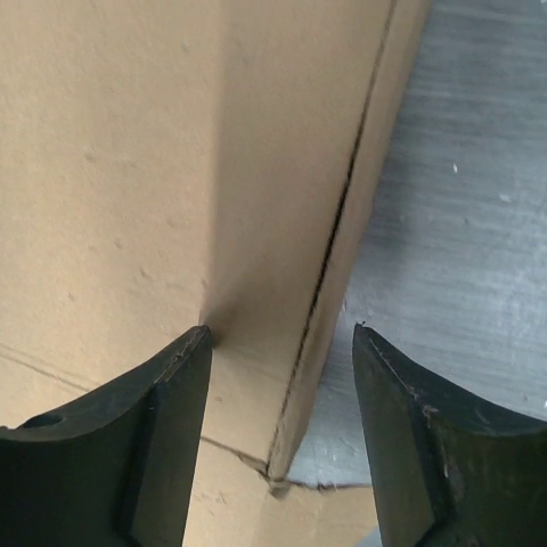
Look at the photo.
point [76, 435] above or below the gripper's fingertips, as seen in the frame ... below
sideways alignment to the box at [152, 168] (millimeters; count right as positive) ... -53
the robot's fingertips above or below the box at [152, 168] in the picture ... below
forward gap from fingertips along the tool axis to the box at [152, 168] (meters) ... 0.072
